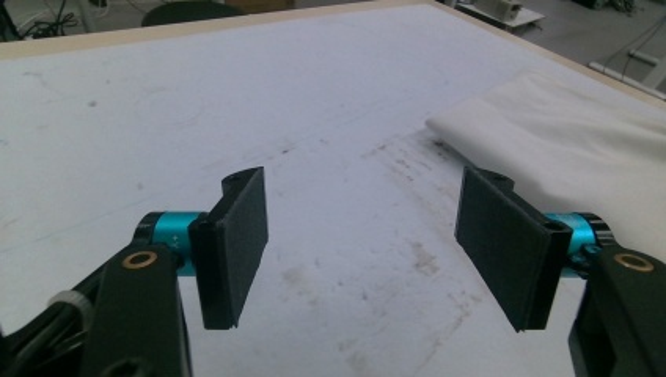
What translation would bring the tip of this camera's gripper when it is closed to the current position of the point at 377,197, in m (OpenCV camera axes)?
(0.020, -0.002, 0.114)

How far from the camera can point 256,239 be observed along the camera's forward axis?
0.099 metres

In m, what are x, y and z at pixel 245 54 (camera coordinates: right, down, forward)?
(-0.089, -0.136, 0.345)

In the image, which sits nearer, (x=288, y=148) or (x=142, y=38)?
(x=288, y=148)

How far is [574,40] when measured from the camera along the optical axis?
248.3 centimetres

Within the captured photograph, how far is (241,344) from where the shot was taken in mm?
150

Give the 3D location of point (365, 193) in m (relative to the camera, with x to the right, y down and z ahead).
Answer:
(0.021, 0.004, 0.228)

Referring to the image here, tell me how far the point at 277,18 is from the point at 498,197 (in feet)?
1.369

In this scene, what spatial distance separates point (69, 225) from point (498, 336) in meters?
0.229

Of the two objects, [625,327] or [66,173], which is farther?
[66,173]

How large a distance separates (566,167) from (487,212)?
0.211 m

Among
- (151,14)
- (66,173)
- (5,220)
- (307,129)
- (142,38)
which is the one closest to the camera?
(5,220)

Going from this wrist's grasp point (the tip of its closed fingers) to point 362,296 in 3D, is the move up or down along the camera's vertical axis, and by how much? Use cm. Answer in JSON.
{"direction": "down", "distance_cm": 4.8}

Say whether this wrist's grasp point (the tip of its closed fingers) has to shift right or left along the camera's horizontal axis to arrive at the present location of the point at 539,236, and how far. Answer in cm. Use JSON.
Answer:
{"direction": "right", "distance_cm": 3.6}

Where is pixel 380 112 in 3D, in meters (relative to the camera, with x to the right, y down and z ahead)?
(0.042, -0.068, 0.303)

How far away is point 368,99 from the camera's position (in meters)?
0.316

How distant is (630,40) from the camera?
8.718ft

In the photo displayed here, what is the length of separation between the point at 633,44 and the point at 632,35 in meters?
0.291

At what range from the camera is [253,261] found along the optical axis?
95 millimetres

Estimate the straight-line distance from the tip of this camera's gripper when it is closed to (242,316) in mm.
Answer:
87

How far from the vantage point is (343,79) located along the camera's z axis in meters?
0.337

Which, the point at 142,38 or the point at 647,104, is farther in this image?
the point at 647,104

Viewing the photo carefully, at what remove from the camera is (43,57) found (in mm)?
289

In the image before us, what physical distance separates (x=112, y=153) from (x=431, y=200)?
0.213 metres

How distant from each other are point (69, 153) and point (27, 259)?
0.080 metres

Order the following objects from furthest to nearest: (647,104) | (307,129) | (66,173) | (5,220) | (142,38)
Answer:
(647,104), (142,38), (307,129), (66,173), (5,220)

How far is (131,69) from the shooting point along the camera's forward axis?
295 mm
